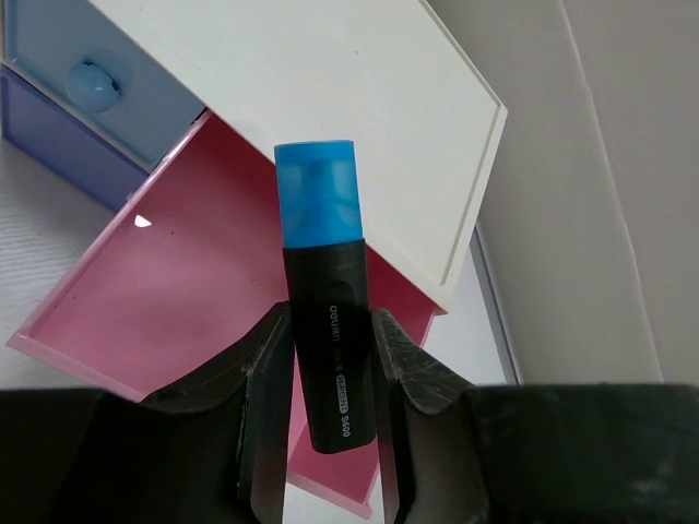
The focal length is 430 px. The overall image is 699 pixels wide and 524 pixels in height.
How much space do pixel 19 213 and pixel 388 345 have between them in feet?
0.83

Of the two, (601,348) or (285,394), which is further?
(601,348)

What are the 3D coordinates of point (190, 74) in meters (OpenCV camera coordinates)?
(-0.060, -0.072, 0.157)

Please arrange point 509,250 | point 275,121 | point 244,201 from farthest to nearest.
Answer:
point 509,250 → point 244,201 → point 275,121

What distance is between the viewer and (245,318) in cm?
23.6

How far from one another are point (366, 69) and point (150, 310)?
0.16 m

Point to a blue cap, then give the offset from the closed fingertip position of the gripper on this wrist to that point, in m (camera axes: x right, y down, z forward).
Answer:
(318, 194), offset (-0.005, -0.038, -0.019)

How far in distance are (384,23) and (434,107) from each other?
53mm

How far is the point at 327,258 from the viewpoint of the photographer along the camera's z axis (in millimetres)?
132

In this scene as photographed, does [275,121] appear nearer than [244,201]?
Yes

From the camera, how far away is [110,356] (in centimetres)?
19.4

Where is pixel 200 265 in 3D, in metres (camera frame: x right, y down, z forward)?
(-0.080, -0.001, 0.225)

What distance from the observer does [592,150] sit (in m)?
0.46

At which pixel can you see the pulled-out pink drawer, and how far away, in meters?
(164, 306), 0.211 meters

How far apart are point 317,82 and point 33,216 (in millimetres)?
190

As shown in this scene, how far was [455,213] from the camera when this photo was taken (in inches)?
9.81

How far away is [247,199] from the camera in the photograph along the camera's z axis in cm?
24.6

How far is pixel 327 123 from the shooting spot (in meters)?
0.20

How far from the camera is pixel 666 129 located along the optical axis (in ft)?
1.35

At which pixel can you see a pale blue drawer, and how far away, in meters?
[44,49], 0.169 meters
